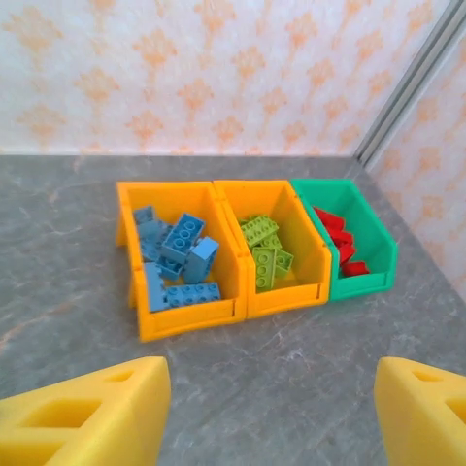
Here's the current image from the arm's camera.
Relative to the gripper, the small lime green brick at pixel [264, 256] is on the left.
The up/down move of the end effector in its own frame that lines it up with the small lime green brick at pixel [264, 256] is 179 millimeters down.
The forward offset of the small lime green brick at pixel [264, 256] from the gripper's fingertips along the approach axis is 379 millimeters.
